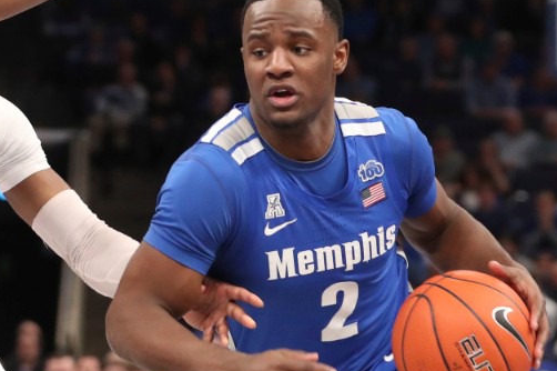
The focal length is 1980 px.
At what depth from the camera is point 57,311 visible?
23.6m

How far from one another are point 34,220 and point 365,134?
1.19 m

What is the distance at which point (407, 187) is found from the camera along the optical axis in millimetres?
5890

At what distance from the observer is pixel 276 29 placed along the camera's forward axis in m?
5.53

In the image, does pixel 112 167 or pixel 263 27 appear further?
pixel 112 167

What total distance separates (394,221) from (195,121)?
17272mm

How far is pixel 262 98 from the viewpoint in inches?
219

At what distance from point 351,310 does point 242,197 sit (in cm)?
49

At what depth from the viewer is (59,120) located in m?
24.0

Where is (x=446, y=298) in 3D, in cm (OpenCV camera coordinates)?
(47, 31, 552)

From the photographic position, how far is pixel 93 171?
22.6 meters

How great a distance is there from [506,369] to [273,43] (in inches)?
43.7

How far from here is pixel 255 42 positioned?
5.56 meters

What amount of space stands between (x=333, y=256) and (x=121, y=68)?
60.0 ft

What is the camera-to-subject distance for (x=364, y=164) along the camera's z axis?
574cm

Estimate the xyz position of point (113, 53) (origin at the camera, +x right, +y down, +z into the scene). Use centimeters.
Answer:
(-202, -161, 2442)

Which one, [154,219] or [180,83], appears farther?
[180,83]

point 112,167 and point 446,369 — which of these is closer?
point 446,369

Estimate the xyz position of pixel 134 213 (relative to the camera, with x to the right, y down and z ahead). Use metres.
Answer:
(-1.63, 0.32, 22.47)

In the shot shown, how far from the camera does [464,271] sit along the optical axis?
5795 mm

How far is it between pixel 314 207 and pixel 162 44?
19.0 metres
